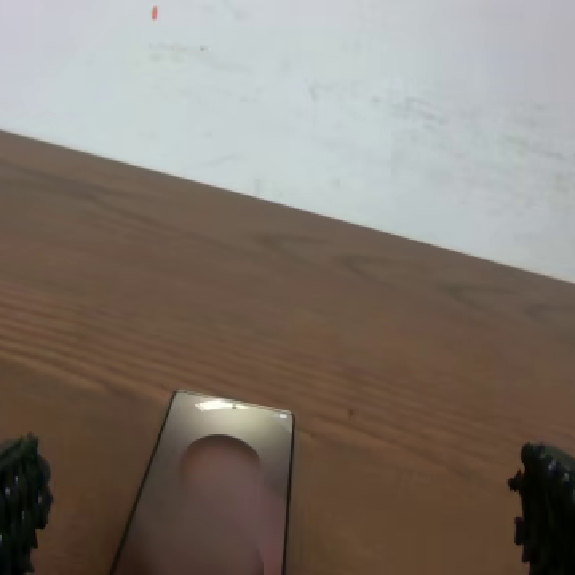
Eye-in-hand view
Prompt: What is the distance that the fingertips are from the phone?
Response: Distance is 193 mm.

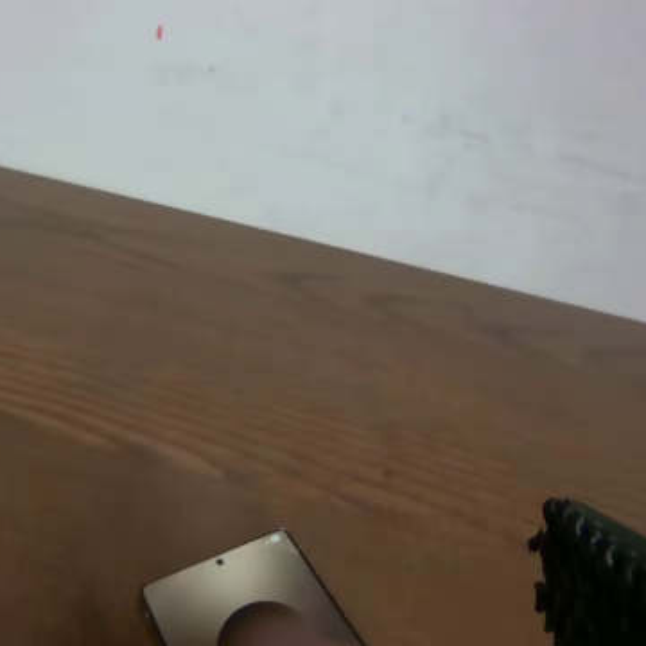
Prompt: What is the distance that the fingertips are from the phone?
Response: Distance is 181 mm.

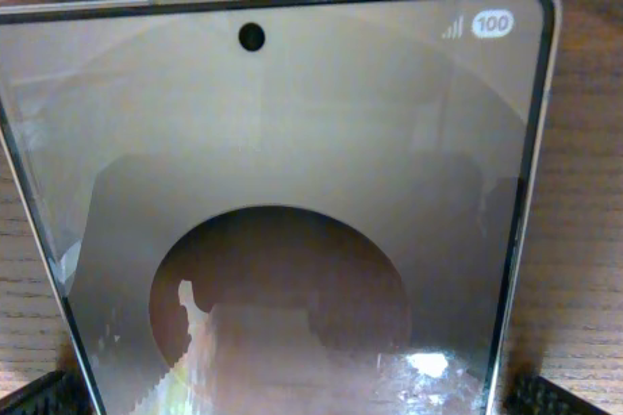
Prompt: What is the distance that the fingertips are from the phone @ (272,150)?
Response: Distance is 55 mm.

